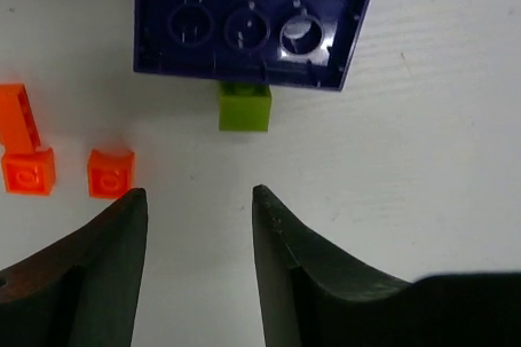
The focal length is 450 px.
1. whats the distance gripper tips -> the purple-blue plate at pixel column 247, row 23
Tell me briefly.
It measures 58 mm.
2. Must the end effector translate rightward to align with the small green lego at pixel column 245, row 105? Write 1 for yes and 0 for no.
1
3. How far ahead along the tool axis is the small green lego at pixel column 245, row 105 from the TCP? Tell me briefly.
That'd be 16 mm.
